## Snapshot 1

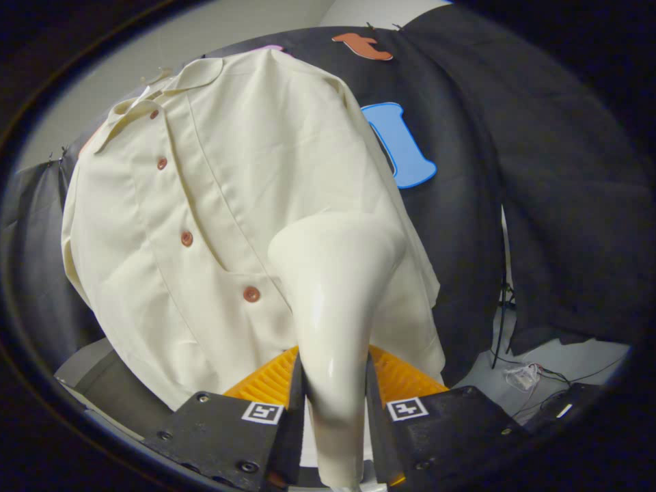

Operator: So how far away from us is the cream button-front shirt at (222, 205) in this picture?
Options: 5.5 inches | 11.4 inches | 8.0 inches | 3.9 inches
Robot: 8.0 inches
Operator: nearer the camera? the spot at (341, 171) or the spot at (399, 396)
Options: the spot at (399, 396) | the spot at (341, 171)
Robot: the spot at (399, 396)
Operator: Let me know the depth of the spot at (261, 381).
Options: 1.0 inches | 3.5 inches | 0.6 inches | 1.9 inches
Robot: 3.5 inches
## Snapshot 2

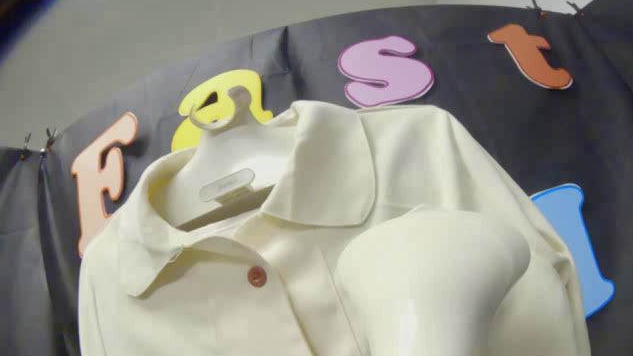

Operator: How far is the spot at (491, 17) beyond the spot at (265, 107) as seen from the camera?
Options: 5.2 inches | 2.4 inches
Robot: 5.2 inches
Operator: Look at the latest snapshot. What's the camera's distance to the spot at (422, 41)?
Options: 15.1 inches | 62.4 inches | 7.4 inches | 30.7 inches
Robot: 30.7 inches
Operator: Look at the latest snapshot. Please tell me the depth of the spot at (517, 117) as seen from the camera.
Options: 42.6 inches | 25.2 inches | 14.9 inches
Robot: 25.2 inches
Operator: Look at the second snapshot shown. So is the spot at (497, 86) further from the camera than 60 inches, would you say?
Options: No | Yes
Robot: No
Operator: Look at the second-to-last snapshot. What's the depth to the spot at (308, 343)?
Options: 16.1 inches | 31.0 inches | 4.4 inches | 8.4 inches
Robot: 4.4 inches
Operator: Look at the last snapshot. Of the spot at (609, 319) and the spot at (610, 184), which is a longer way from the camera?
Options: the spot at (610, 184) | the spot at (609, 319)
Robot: the spot at (610, 184)
